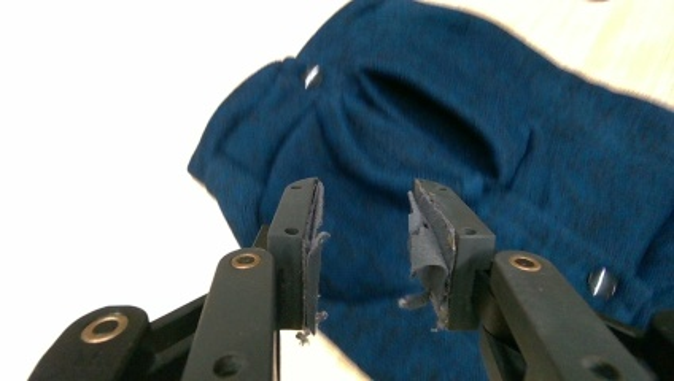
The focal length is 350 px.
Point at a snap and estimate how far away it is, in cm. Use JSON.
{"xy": [601, 280], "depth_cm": 16.2}
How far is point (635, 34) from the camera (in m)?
0.229
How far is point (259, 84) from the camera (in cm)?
18.5
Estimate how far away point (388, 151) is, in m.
0.172
